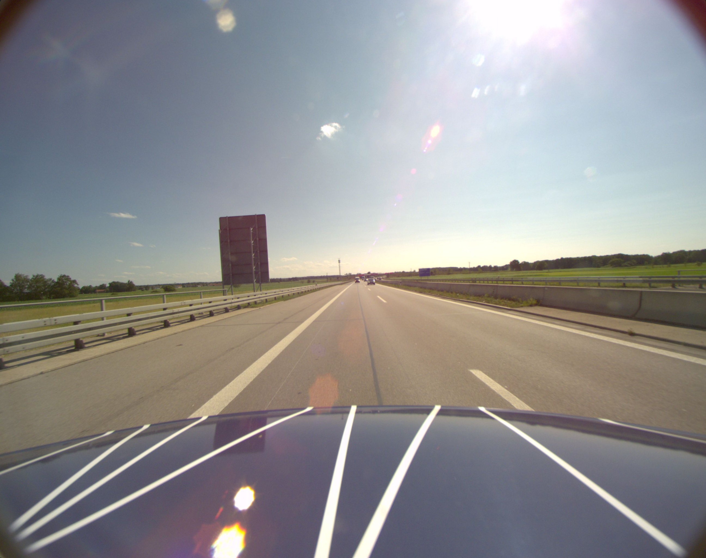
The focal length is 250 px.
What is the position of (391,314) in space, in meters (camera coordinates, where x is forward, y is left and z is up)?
(11.31, -1.70, -1.49)

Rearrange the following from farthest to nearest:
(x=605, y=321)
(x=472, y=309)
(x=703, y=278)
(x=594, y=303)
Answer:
(x=703, y=278), (x=472, y=309), (x=594, y=303), (x=605, y=321)

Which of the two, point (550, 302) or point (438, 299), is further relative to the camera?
point (438, 299)

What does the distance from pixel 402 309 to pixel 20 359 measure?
38.5ft

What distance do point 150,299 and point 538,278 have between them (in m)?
35.1

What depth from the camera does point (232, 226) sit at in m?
20.5

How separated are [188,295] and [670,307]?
52.5ft

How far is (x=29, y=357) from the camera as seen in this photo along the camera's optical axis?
15.4 feet

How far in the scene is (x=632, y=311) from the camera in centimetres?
709

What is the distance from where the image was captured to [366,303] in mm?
16534

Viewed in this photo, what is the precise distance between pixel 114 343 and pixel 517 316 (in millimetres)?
13265

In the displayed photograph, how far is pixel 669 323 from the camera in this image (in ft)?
20.2

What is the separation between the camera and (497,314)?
10138mm

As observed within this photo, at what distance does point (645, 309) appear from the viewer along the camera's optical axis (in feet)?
22.1

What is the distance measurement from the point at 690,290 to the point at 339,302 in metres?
22.3

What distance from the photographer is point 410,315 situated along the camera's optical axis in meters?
10.7

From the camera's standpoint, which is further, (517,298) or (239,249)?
(239,249)

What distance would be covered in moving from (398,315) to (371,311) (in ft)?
5.86

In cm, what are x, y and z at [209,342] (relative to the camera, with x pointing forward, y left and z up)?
(707, 415, -172)

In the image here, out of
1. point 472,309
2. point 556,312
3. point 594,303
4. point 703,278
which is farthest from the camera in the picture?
point 703,278

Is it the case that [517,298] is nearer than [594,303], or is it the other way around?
[594,303]

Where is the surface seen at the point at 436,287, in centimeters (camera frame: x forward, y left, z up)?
(2470, -821, -61)

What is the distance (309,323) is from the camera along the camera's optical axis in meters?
9.76
